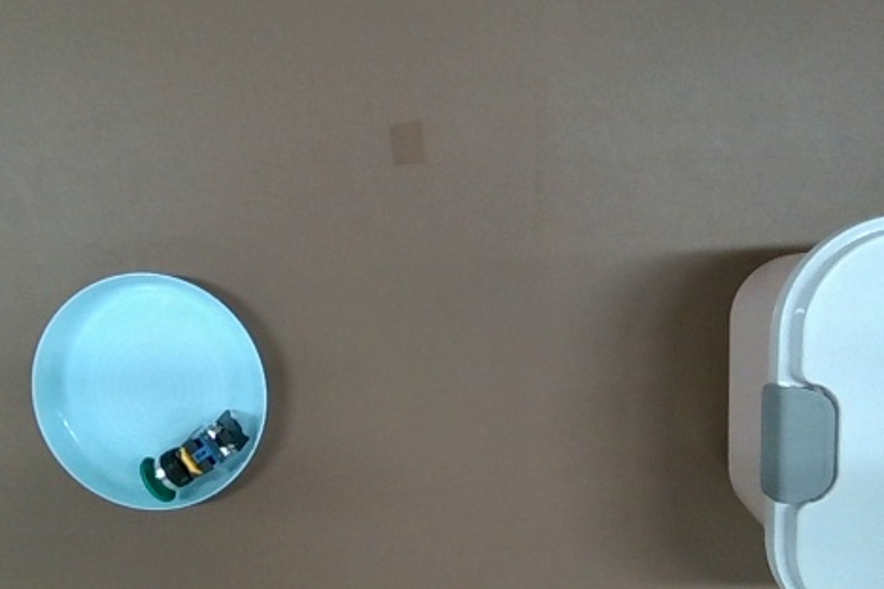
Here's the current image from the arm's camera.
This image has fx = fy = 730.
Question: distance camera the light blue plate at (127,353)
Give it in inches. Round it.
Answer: About 22 inches.

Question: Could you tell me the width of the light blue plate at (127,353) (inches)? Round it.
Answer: About 7 inches.

